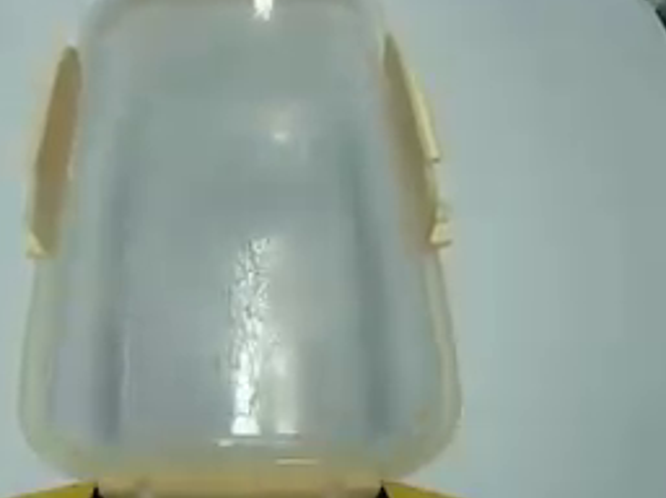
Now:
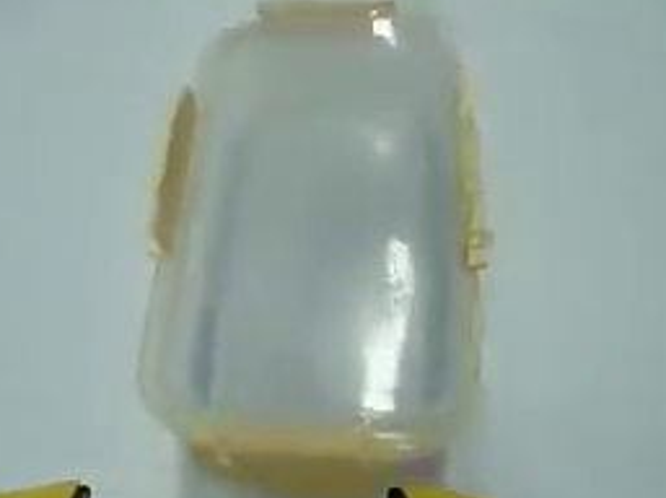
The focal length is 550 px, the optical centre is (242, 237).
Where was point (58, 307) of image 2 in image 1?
out of view
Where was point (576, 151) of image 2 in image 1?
[519, 141]
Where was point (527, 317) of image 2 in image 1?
[479, 323]
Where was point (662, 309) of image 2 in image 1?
[622, 306]
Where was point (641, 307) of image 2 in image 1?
[600, 305]
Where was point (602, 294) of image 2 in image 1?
[558, 293]
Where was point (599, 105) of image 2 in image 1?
[540, 92]
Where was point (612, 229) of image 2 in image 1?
[564, 223]
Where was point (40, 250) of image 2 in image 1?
out of view
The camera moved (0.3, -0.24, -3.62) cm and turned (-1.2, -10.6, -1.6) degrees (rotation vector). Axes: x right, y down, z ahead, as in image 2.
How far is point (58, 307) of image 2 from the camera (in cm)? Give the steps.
Match in image 1: out of view, so can't triangulate
Depth ≈ 27.3 cm
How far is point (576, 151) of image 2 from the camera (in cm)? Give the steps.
Match in image 1: (519, 141)
Lens distortion: too large to triangulate
Depth ≈ 24.4 cm
